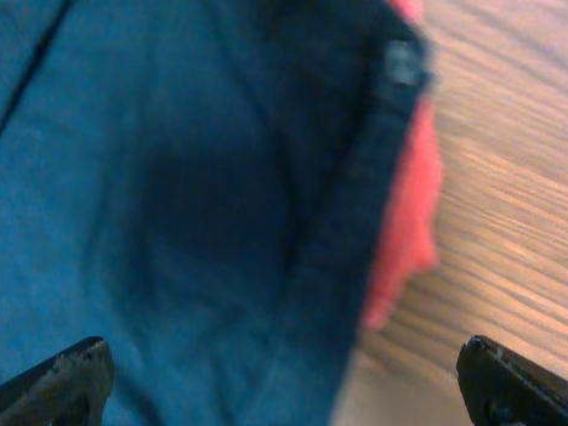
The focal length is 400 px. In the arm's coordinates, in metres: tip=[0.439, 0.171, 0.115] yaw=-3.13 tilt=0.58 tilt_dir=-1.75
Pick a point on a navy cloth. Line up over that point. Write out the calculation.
Navy cloth: at (148, 141)
Spot straight below the gripper: (265, 319)
Gap right in the picture ≈ -0.050 m
Gap up in the picture ≈ 0.073 m
Picture right, in the arm's axes = (cos(yaw), sin(yaw)) = (cos(-3.13), sin(-3.13)) = (-1.000, -0.012)
Picture up, in the arm's axes = (-sin(yaw), cos(yaw)) = (0.012, -1.000)
Move = gap right × picture right + gap up × picture up = -0.050 × (-1.000, -0.012) + 0.073 × (0.012, -1.000) = (0.051, -0.072) m
New position = tip + move = (0.439, 0.171) + (0.051, -0.072) = (0.490, 0.099) m
Distance to move = √(0.051² + (-0.072)²) = 0.088 m
Lined up before moving (within 0.02 m)? 0.088 ≥ 0.02, so no
